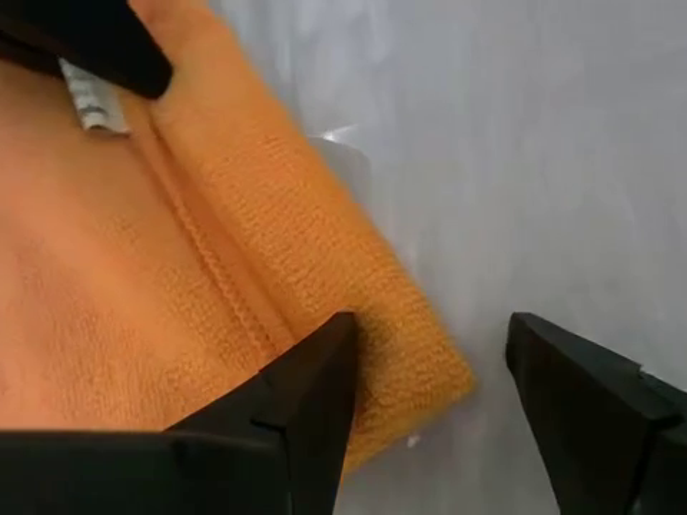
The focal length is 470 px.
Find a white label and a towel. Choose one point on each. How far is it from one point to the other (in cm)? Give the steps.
White label: pixel (93, 103), depth ≈ 12.2 cm
Towel: pixel (105, 288), depth ≈ 12.2 cm
Gap in the image plane ≈ 4.9 cm
Depth gap = 12.2 - 12.2 = 0.0 cm
Total distance = √(gap in the image plane² + depth gap²) = √(4.9² + 0.0²) = 4.9 cm
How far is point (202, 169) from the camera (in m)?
0.122
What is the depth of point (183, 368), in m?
0.114
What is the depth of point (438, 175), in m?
0.120
